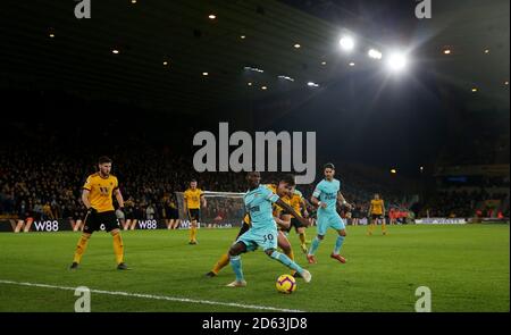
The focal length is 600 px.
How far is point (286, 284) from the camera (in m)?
9.15
